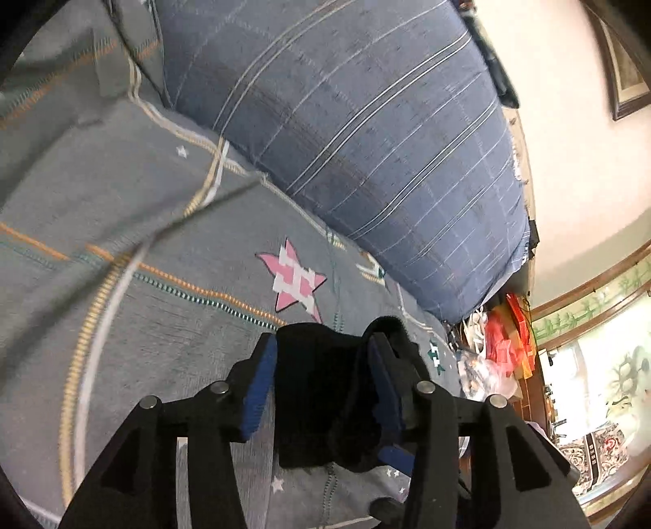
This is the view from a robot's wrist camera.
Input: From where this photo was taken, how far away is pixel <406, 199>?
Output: 0.423 meters
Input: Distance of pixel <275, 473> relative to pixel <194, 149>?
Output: 0.329 meters
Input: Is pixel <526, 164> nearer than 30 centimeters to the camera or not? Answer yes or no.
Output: No
